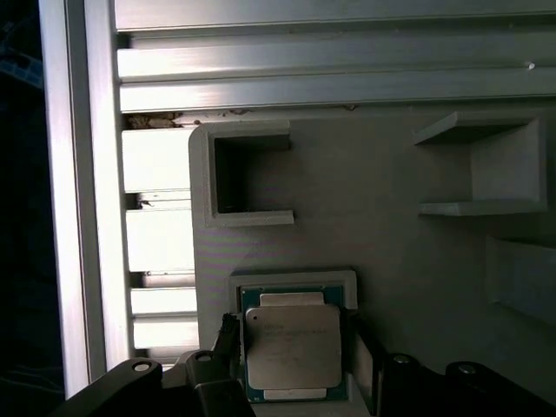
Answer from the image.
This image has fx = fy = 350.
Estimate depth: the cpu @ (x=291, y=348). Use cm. 15.2 cm
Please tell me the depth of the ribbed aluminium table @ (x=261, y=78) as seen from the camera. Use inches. 6.7 in
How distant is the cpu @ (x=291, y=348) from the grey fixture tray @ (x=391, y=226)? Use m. 0.073 m
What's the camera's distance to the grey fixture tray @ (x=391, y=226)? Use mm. 165 mm
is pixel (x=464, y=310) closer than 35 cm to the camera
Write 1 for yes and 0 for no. 1
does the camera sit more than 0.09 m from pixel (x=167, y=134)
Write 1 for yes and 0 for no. 1
